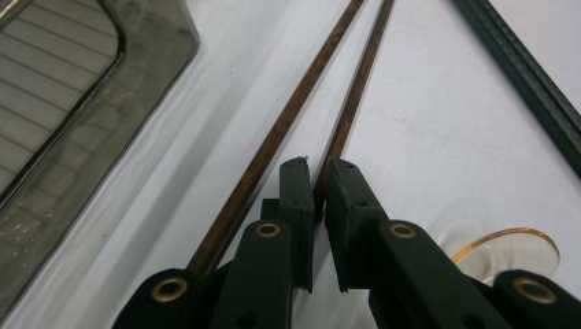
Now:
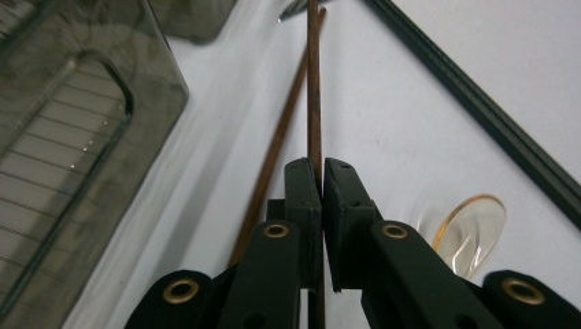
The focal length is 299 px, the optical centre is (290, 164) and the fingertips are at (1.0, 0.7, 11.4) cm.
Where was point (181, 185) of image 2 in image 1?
[178, 141]
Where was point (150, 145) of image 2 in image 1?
[150, 94]
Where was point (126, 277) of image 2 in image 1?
[110, 231]
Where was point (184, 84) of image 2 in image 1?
[194, 30]
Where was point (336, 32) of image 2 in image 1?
out of view
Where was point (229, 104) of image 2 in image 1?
[242, 59]
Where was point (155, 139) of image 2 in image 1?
[156, 87]
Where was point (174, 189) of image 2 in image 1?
[171, 145]
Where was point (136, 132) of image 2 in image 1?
[133, 76]
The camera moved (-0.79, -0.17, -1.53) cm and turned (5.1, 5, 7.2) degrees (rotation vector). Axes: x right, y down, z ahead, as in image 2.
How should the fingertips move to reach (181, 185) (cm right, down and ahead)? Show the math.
In image 1: (178, 141)
Lens distortion: small
Corrected for the turn = (178, 141) rotated by (-5.1, -5, -7.2) degrees = (147, 184)
Parallax in x = 147 - 181 = -34 px
Pixels from centre = 147 - 290 = -143 px
Depth = (focal length · move right - pixels from centre · move ahead) / parallax = (299 · (-0.79) - (-143) · (-1.53)) / (-34) = (-236.21 - 218.79) / (-34) = -455 / (-34) = 13.4 cm
Right of the camera = (x - centre x) · depth / focal length = (181 - 290) · 13.4 / 299 = -4.9 cm
Down from the camera = (y - centre y) · depth / focal length = (185 - 164) · 13.4 / 299 = 0.9 cm
From the fingertips = (right, down, depth) - fingertips = (-4.9, 0.9, 13.4) - (1.0, 0.7, 11.4) = (-5.9, 0.2, 2.0) cm
If I closed now, would that point be between the fingertips? no
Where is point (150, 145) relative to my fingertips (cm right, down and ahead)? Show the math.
In image 1: (150, 94)
Lens distortion: small
Corrected for the turn = (150, 94) rotated by (-5.1, -5, -7.2) degrees = (113, 139)
Parallax in x = 113 - 150 = -37 px
Pixels from centre = 113 - 290 = -177 px
Depth = (focal length · move right - pixels from centre · move ahead) / parallax = (299 · (-0.79) - (-177) · (-1.53)) / (-37) = (-236.21 - 270.81) / (-37) = -507.02 / (-37) = 13.7 cm
Right of the camera = (x - centre x) · depth / focal length = (150 - 290) · 13.7 / 299 = -6.4 cm
Down from the camera = (y - centre y) · depth / focal length = (145 - 164) · 13.7 / 299 = -0.9 cm
From the fingertips = (right, down, depth) - fingertips = (-6.4, -0.9, 13.7) - (1.0, 0.7, 11.4) = (-7.4, -1.6, 2.3) cm
If I closed now, would that point be between the fingertips? no
